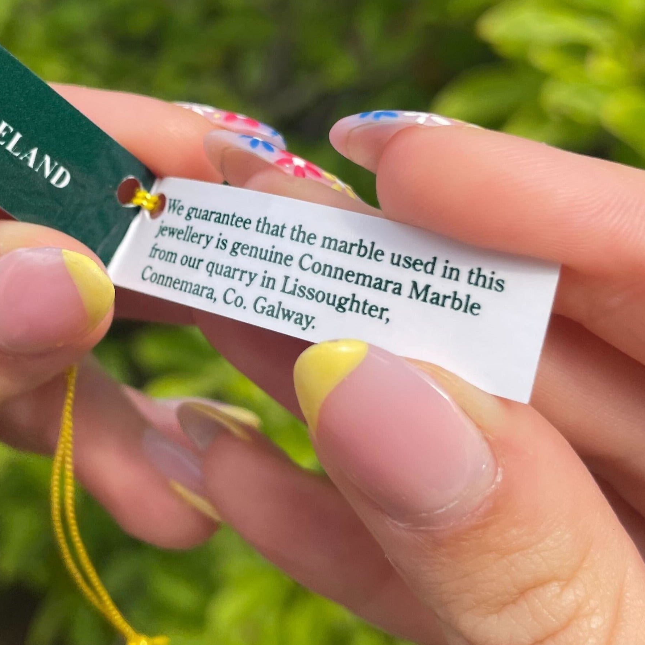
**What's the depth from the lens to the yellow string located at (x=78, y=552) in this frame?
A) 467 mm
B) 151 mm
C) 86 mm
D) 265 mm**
C) 86 mm

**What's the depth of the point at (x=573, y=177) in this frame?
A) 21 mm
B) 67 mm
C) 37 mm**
B) 67 mm

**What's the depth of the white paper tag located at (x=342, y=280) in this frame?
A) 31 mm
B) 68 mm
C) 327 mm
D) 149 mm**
B) 68 mm

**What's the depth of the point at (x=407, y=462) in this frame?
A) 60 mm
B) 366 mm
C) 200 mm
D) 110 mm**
A) 60 mm

